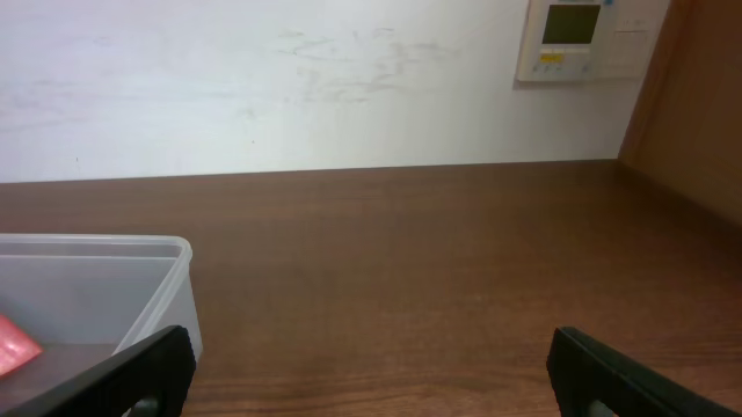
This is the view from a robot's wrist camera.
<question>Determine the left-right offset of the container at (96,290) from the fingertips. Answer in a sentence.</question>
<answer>To line the gripper up with the container, it needs to move 0.205 m to the left.</answer>
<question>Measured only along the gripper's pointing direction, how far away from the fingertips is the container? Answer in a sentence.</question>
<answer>Counting only the direction the gripper points, the container is ahead of the jaw tips by 0.156 m.</answer>
